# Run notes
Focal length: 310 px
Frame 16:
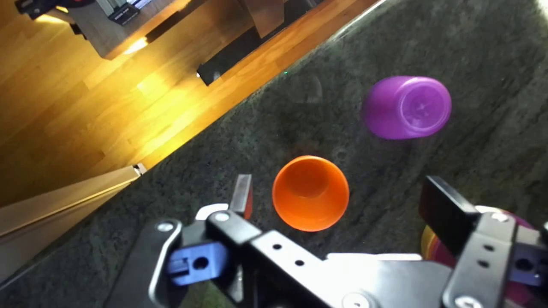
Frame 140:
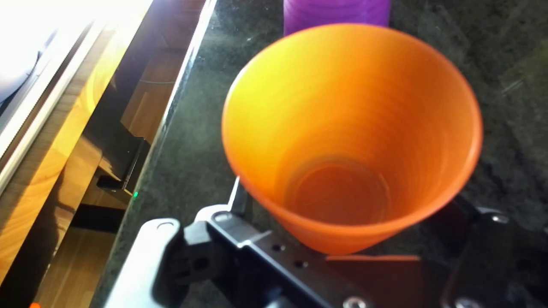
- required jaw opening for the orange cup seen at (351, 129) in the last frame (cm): 7
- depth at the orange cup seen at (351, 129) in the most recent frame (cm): 16
